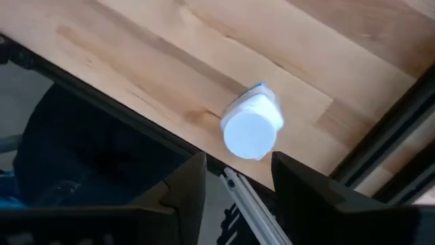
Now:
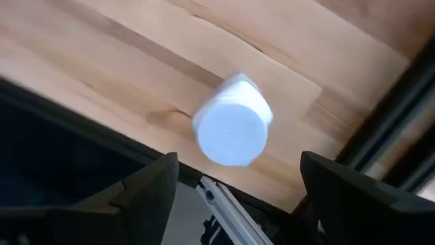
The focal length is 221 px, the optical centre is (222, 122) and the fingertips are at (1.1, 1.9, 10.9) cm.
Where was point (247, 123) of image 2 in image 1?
[261, 130]
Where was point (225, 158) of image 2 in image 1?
[244, 152]
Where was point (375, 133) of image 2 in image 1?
[378, 141]
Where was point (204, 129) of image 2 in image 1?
[229, 131]
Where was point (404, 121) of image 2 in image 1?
[405, 132]
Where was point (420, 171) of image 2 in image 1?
[421, 177]
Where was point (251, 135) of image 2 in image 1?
[263, 138]
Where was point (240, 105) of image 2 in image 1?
[257, 114]
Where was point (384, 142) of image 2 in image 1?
[386, 149]
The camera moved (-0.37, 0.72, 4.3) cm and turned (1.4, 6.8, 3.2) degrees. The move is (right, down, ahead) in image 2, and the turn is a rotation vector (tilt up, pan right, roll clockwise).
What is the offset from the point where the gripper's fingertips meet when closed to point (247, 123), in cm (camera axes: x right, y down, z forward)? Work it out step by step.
Same point in image 1: (261, 130)
Lens distortion: small
With the camera's turn undone = (261, 130) rotated by (-1.4, -6.8, -3.2) degrees = (235, 134)
Shift in x = 235 − 247 = -12 px
Pixels from centre = 235 − 222 = 13 px
Depth = (focal length × move right − pixels from centre × move ahead) ÷ shift = (221 × (-0.37) − 13 × 4.3) ÷ (-12) = (-81.77 − 55.9) ÷ (-12) = -137.67 ÷ (-12) = 11.5 cm
Right of the camera = (x − centre x) × depth ÷ focal length = (247 − 222) × 11.5 ÷ 221 = 1.3 cm
Down from the camera = (y − centre y) × depth ÷ focal length = (123 − 122) × 11.5 ÷ 221 = 0.1 cm
Offset = (right, down, depth) − fingertips = (1.3, 0.1, 11.5) − (1.1, 1.9, 10.9) = (0.2, -1.8, 0.6) cm
Between the fingers? maybe
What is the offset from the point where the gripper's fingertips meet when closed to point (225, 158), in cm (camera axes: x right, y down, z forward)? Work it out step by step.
Same point in image 1: (244, 152)
Lens distortion: small
With the camera's turn undone = (244, 152) rotated by (-1.4, -6.8, -3.2) degrees = (220, 157)
Shift in x = 220 − 225 = -5 px, too small to triangulate
Depth by eye ≈ 13.0 cm
Right of the camera = (x − centre x) × depth ÷ focal length = (225 − 222) × 13.0 ÷ 221 = 0.2 cm
Down from the camera = (y − centre y) × depth ÷ focal length = (158 − 122) × 13.0 ÷ 221 = 2.1 cm
Offset = (right, down, depth) − fingertips = (0.2, 2.1, 13.0) − (1.1, 1.9, 10.9) = (-0.9, 0.2, 2.1) cm
Between the fingers? no
